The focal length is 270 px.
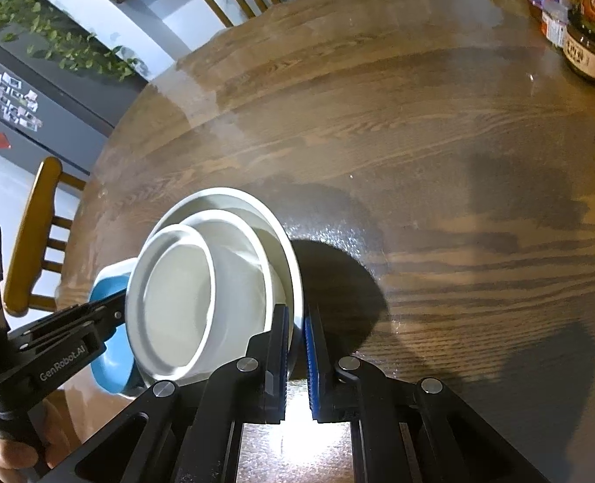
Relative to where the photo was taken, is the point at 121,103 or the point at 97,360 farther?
the point at 121,103

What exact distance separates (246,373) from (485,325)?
141 millimetres

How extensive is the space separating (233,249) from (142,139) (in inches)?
15.88

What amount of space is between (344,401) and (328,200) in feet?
0.510

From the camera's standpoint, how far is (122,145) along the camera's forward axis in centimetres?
45.5

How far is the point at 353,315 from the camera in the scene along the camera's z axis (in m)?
0.168

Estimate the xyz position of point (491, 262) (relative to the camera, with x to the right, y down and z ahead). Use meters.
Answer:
(0.123, 0.013, 0.139)

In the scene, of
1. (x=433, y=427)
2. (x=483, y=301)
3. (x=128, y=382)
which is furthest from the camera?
(x=128, y=382)

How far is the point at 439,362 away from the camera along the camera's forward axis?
5.30 inches

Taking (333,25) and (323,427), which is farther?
(333,25)

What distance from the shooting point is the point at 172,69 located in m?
0.497

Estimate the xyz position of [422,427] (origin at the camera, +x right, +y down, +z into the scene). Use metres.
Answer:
(0.036, 0.052, 0.056)

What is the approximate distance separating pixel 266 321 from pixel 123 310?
10.8cm

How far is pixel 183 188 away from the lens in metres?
0.289

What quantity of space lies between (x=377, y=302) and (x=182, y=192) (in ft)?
0.790

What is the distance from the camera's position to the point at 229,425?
55 millimetres

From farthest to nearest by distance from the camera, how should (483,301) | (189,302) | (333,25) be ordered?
(333,25), (189,302), (483,301)

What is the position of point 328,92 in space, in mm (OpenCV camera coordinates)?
(32, -152, 244)

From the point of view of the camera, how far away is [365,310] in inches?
6.52

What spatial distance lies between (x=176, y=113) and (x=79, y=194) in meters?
1.727

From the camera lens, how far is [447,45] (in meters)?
0.202

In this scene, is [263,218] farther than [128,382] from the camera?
No

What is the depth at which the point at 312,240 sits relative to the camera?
0.649 feet
